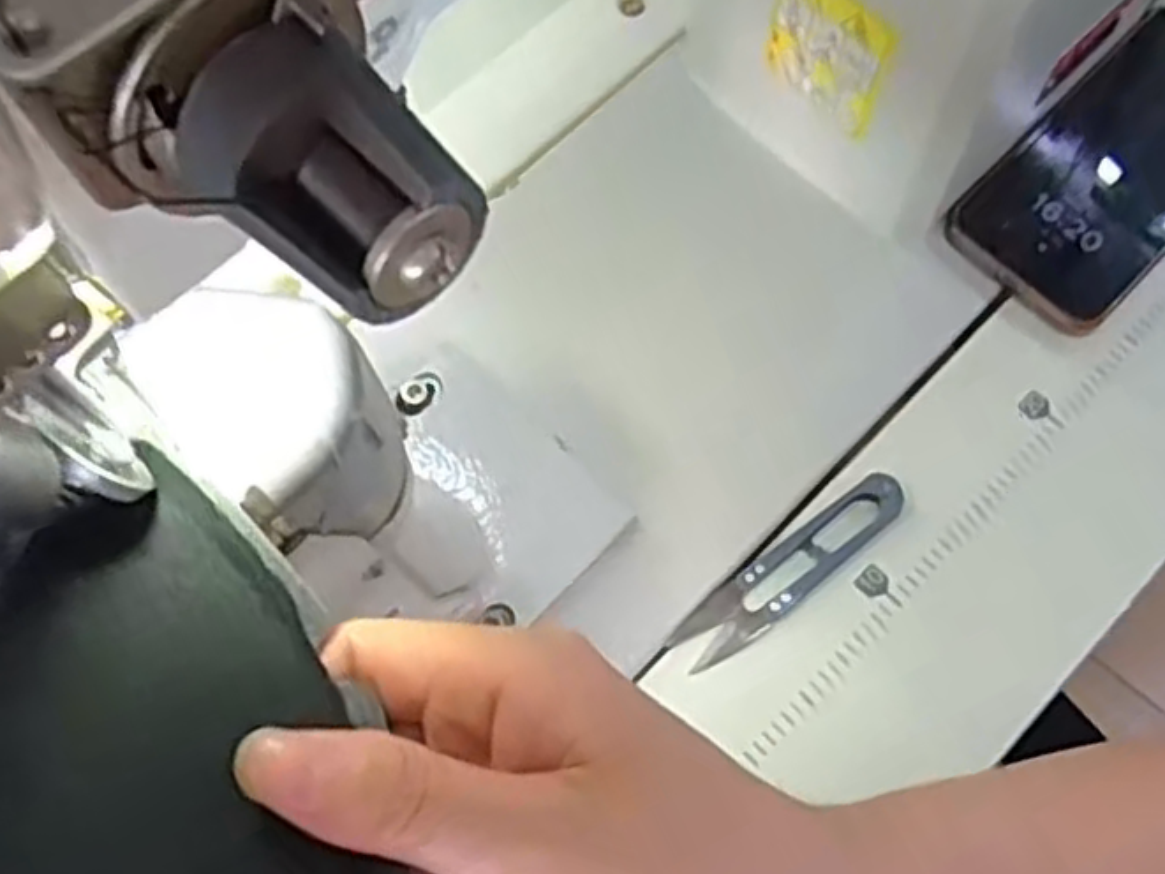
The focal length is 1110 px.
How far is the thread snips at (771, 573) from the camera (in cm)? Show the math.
Edges: (668, 651), (889, 475)
Actual size ≈ 10.6 cm
Size in pixels = √((889 − 668)² + (651 − 475)²) = 283 px
Depth = focal length × actual size ÷ size in pixels = 1110 × 10.6 ÷ 283 = 41.6 cm
